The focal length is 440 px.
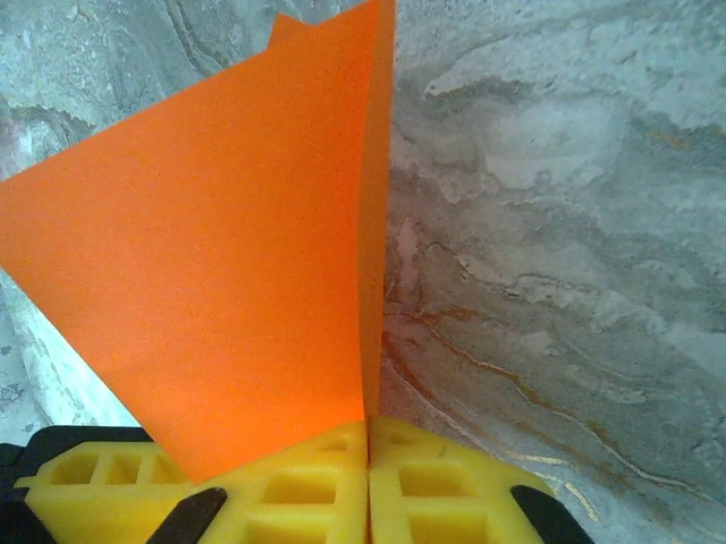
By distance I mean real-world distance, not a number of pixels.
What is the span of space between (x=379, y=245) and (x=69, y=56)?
0.724 feet

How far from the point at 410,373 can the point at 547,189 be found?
0.188ft

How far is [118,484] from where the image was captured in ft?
0.390

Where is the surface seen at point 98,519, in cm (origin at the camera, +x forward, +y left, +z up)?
(11.5, 7.0, -6.5)

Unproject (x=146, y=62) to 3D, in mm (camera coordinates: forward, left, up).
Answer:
(167, 83, 80)

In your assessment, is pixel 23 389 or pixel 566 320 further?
pixel 23 389

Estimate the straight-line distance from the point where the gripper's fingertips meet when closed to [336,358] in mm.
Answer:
18

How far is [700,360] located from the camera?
0.230 feet

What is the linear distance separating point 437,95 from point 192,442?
0.097 m

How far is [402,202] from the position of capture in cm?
10.2

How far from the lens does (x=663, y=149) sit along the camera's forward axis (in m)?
0.067

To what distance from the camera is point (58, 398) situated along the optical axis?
470mm

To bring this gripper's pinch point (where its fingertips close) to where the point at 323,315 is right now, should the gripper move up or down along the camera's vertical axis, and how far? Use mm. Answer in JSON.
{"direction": "up", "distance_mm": 27}

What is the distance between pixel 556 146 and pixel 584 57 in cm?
1.4

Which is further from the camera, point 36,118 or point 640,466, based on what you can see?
point 36,118

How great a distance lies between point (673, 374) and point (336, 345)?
0.061 metres

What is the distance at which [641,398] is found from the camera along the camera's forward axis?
3.06 inches

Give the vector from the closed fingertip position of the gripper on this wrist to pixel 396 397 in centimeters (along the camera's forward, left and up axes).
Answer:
(2.6, -0.8, 0.2)

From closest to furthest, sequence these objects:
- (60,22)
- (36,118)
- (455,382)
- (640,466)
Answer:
(640,466), (455,382), (60,22), (36,118)

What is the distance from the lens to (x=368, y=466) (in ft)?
0.235

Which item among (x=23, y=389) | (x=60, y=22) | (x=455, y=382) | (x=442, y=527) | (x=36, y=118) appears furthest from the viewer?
(x=23, y=389)

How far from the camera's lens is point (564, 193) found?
0.078m

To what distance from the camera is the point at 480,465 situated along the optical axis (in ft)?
0.229

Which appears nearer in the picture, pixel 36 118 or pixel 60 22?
pixel 60 22

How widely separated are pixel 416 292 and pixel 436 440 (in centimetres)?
3.7

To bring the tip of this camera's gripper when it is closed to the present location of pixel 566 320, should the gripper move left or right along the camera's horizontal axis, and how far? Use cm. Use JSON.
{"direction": "right", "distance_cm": 3.7}

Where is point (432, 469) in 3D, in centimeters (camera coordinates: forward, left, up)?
(7.1, -1.1, -3.2)
